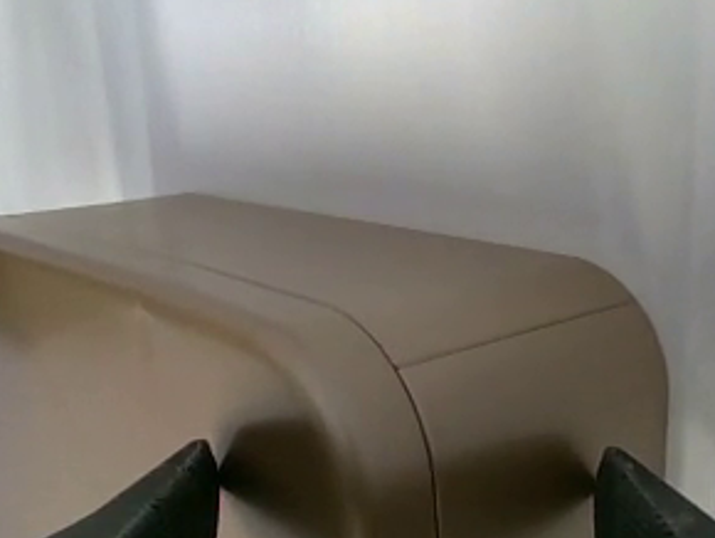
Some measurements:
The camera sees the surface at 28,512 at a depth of 23.3 cm.
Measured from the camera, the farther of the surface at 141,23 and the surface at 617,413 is the surface at 141,23.
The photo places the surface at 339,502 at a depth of 12.0 cm.
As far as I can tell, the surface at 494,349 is 13.5 cm from the camera.
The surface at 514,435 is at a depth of 13.1 cm.
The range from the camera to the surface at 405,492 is 12.0 cm.
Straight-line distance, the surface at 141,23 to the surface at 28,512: 13.8 cm.
